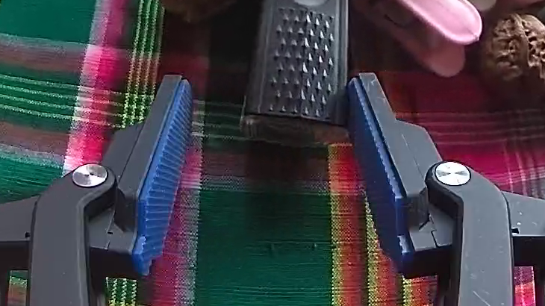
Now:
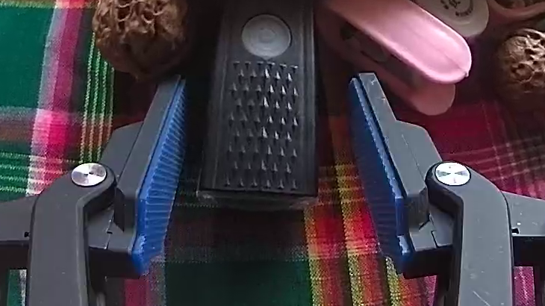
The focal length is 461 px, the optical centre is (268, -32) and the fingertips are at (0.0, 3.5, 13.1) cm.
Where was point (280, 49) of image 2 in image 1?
[319, 1]
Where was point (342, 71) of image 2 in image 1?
[365, 35]
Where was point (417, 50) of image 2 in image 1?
[437, 14]
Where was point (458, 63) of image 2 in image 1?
[471, 29]
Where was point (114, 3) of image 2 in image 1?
out of view
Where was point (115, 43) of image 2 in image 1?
out of view
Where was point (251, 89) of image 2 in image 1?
[294, 31]
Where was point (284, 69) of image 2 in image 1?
[323, 17]
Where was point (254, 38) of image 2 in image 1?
out of view
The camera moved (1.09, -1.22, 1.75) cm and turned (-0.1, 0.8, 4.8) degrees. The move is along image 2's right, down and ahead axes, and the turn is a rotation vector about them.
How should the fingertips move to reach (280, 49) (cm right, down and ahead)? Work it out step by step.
Same point in image 1: (319, 1)
Lens distortion: small
Corrected for the turn = (319, 1) rotated by (0.1, -0.8, -4.8) degrees = (315, -4)
Disparity in y = -4 - 49 = -53 px
Pixels from centre = -4 - (-32) = 28 px
Depth = (focal length * move down - pixels from centre * move ahead) / disparity = (461 * (-1.22) - 28 * 1.75) / (-53) = (-562.42 - 49) / (-53) = -611.42 / (-53) = 11.5 cm
Right of the camera = (x - centre x) * depth / focal length = (280 - 268) * 11.5 / 461 = 0.3 cm
Down from the camera = (y - centre y) * depth / focal length = (49 - (-32)) * 11.5 / 461 = 2.0 cm
Offset = (right, down, depth) - fingertips = (0.3, 2.0, 11.5) - (0.0, 3.5, 13.1) = (0.3, -1.5, -1.6) cm
Between the fingers? maybe
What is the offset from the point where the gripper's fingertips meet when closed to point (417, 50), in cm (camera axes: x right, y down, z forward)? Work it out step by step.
Same point in image 1: (437, 14)
Lens distortion: small
Corrected for the turn = (437, 14) rotated by (0.1, -0.8, -4.8) degrees = (433, -1)
Disparity in y = -1 - 50 = -51 px
Pixels from centre = -1 - (-32) = 31 px
Depth = (focal length * move down - pixels from centre * move ahead) / disparity = (461 * (-1.22) - 31 * 1.75) / (-51) = (-562.42 - 54.25) / (-51) = -616.67 / (-51) = 12.1 cm
Right of the camera ~ 4.1 cm
Down from the camera ~ 2.3 cm
Offset = (right, down, depth) - fingertips = (4.1, 2.3, 12.1) - (0.0, 3.5, 13.1) = (4.1, -1.2, -1.0) cm
Between the fingers? maybe
